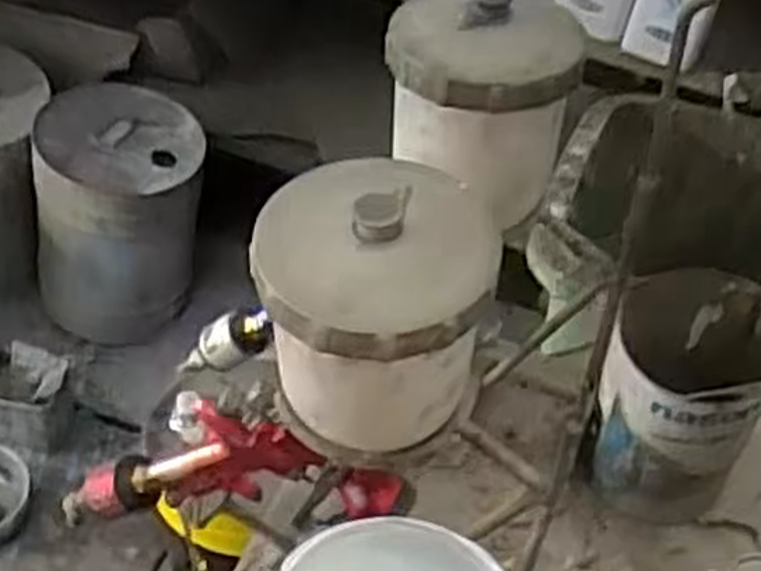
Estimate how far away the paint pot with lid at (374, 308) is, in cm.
47.9
